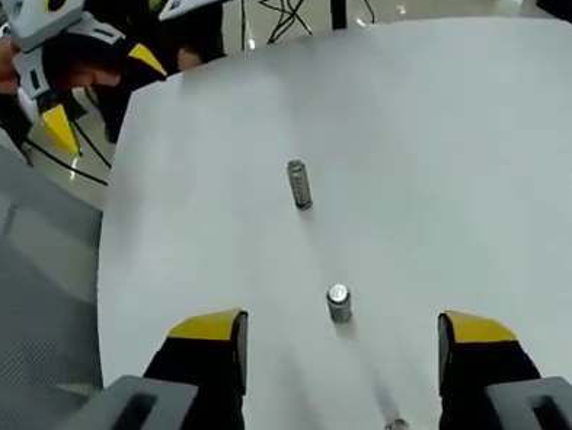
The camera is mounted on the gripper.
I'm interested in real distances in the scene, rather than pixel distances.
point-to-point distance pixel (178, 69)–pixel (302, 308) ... 90.3 cm
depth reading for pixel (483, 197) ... 26.6 cm
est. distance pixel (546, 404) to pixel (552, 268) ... 25.2 cm
